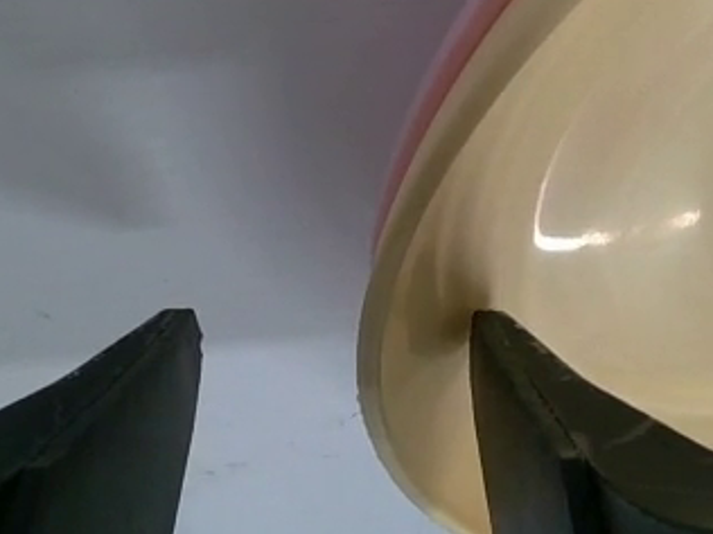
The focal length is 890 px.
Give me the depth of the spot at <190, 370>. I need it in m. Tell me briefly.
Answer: The estimated depth of the spot at <190, 370> from the camera is 0.146 metres.
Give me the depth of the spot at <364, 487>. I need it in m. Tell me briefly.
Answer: The estimated depth of the spot at <364, 487> from the camera is 0.237 metres.
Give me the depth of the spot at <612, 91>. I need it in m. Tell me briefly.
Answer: The estimated depth of the spot at <612, 91> from the camera is 0.115 metres.
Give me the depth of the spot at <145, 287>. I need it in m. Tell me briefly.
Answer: The estimated depth of the spot at <145, 287> from the camera is 0.170 metres.
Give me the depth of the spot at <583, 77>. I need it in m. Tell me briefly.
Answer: The estimated depth of the spot at <583, 77> from the camera is 0.111 metres.
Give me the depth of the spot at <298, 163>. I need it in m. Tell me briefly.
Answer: The estimated depth of the spot at <298, 163> from the camera is 0.147 metres.
